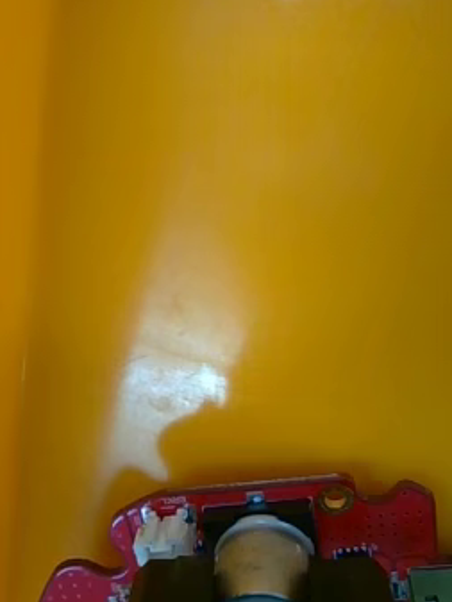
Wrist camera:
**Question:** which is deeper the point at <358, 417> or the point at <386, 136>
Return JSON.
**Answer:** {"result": "point at <358, 417>"}

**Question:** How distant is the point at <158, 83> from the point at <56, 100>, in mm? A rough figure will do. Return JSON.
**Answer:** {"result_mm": 15}

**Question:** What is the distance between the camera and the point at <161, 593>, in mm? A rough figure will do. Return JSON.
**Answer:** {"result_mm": 99}

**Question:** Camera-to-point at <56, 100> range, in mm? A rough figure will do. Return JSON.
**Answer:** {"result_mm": 98}

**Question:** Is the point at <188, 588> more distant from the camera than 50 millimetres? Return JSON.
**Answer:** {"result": true}

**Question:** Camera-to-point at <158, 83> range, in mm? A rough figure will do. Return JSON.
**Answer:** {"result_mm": 94}

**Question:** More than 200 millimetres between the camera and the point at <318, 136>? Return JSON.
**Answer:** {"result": false}

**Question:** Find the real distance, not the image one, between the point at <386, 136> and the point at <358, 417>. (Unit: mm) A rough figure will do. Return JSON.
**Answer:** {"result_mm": 45}

